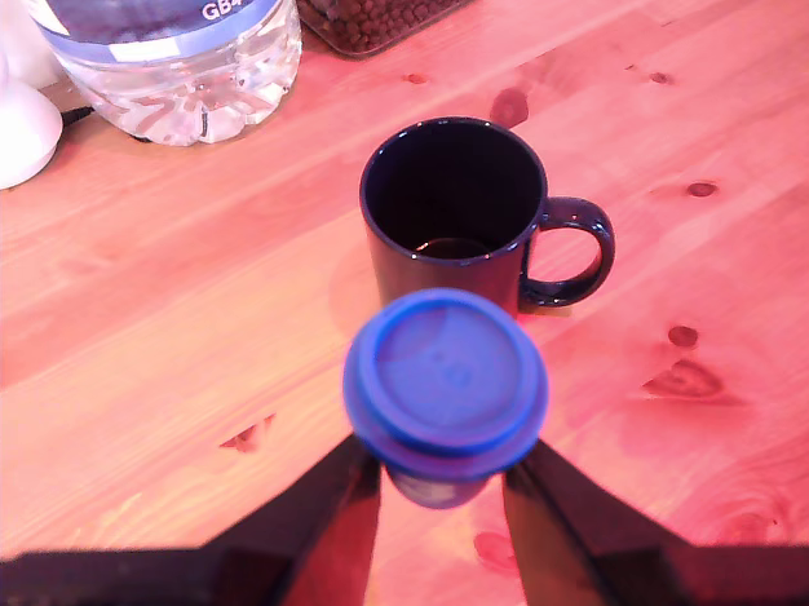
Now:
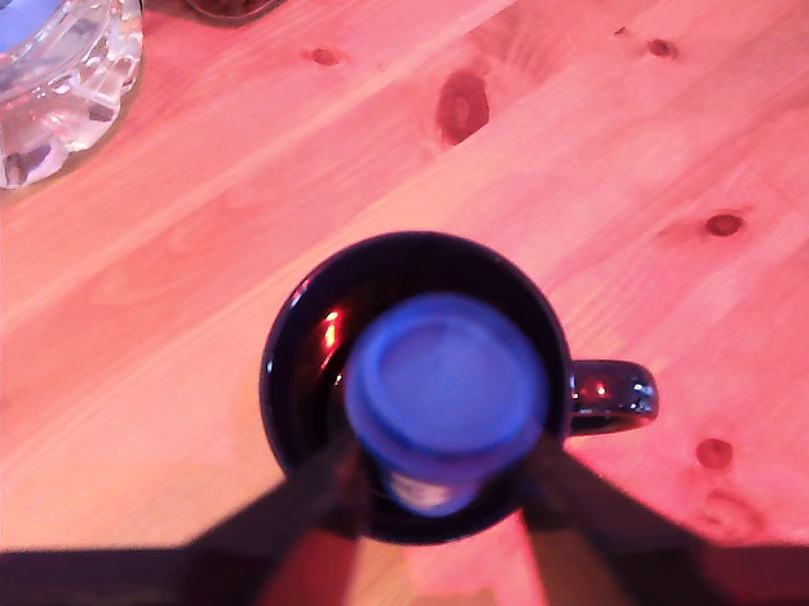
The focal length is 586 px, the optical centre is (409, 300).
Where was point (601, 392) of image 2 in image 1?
[573, 217]
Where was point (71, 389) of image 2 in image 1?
[229, 260]
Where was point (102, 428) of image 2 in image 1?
[245, 283]
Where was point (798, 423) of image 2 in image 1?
[753, 321]
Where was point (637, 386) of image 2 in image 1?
[597, 221]
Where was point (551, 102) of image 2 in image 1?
[574, 109]
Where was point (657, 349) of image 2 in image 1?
[642, 265]
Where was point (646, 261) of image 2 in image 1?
[639, 209]
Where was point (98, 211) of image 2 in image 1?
[258, 160]
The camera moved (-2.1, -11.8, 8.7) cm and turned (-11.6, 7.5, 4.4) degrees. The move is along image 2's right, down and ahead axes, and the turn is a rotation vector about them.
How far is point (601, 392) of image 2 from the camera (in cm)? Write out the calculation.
Match in image 1: (573, 217)
Lens distortion: small
Corrected for the turn = (573, 217) rotated by (11.6, -7.5, -4.4) degrees = (487, 85)
Disparity in y = 85 - 392 = -307 px
Pixels from centre = 85 - 300 = -215 px
Depth = (focal length * move down - pixels from centre * move ahead) / disparity = (586 * (-11.8) - (-215) * 8.7) / (-307) = (-6914.8 - (-1870.5)) / (-307) = -5044.3 / (-307) = 16.4 cm
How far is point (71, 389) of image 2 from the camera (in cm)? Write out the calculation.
Match in image 1: (229, 260)
Lens distortion: small
Corrected for the turn = (229, 260) rotated by (11.6, -7.5, -4.4) degrees = (125, 151)
Disparity in y = 151 - 389 = -238 px
Pixels from centre = 151 - 300 = -149 px
Depth = (focal length * move down - pixels from centre * move ahead) / disparity = (586 * (-11.8) - (-149) * 8.7) / (-238) = (-6914.8 - (-1296.3)) / (-238) = -5618.5 / (-238) = 23.6 cm
